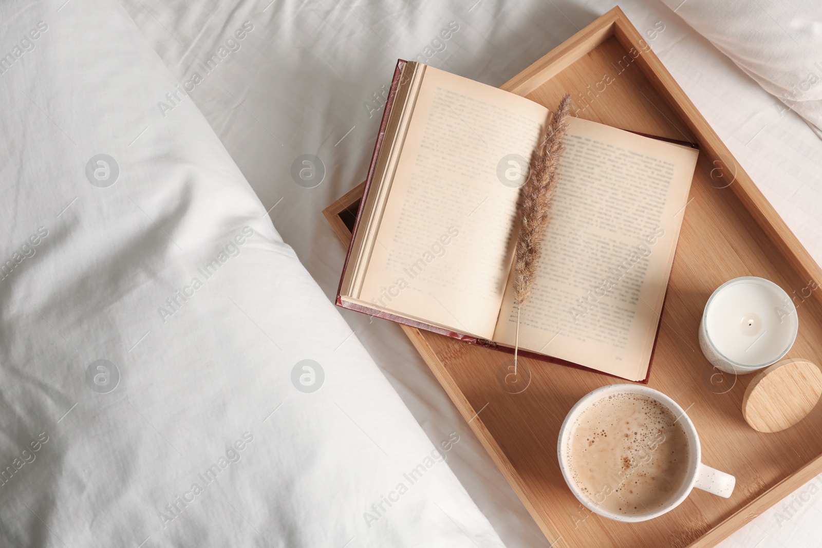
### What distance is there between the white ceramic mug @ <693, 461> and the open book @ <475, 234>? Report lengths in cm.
about 22.8 centimeters

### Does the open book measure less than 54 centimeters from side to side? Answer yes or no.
yes

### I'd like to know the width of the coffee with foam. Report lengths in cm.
about 9.2 centimeters

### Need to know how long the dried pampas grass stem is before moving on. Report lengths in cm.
about 22.0 centimeters

